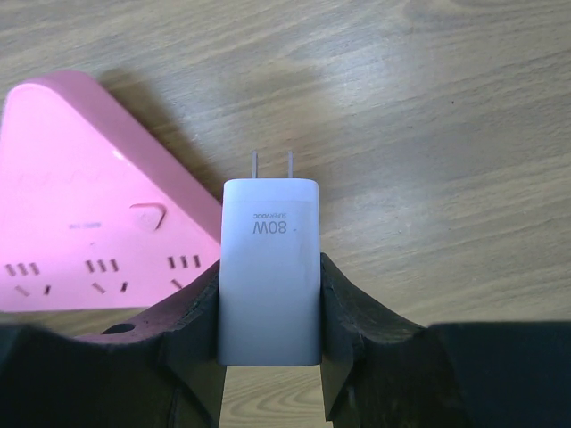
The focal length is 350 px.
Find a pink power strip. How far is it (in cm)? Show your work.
Location: (110, 226)
Edge pixels: (110, 96), (110, 307)
Size in pixels = 307 − 96 = 211 px
Actual size ≈ 10.5 cm
Distance = focal length × actual size ÷ size in pixels = 350 × 10.5 ÷ 211 = 17.4 cm
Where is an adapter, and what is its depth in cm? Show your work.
Location: (270, 267)
Edge pixels: (269, 178), (269, 365)
Size in pixels = 365 − 178 = 187 px
Actual size ≈ 5.4 cm
Distance = focal length × actual size ÷ size in pixels = 350 × 5.4 ÷ 187 = 10.1 cm
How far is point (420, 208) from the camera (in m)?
0.200
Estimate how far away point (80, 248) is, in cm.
16.7
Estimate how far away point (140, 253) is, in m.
0.166
